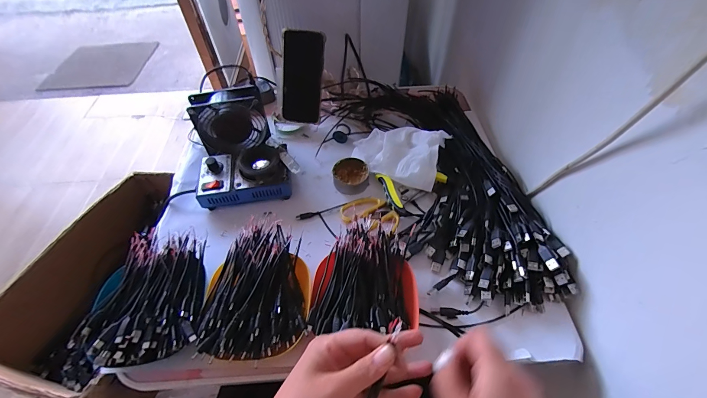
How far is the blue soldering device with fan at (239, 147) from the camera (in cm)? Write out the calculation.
Edges: (229, 88), (245, 203)
True size across the line of sight ≈ 20.3 cm
Size in the image = √((245 − 229)² + (203 − 88)²) = 116 px
Focal length ≈ 330 px
Distance = focal length × true size ÷ size in the image = 330 × 20.3 ÷ 116 = 57.8 cm
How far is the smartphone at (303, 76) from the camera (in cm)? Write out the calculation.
Edges: (305, 30), (298, 123)
True size across the line of sight ≈ 17.9 cm
Size in the image = √((305 − 298)² + (123 − 30)²) = 93 px
Distance = focal length × true size ÷ size in the image = 330 × 17.9 ÷ 93 = 63.5 cm
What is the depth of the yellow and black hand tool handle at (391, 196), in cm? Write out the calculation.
Edges: (381, 173), (402, 214)
True size across the line of sight ≈ 7.5 cm
Size in the image = √((402 − 381)² + (214 − 173)²) = 46 px
Distance = focal length × true size ÷ size in the image = 330 × 7.5 ÷ 46 = 53.8 cm
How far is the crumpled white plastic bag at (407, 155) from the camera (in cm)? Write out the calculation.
Edges: (354, 142), (436, 171)
True size across the line of sight ≈ 15.2 cm
Size in the image = √((436 − 354)² + (171 − 142)²) = 87 px
Distance = focal length × true size ÷ size in the image = 330 × 15.2 ÷ 87 = 57.7 cm
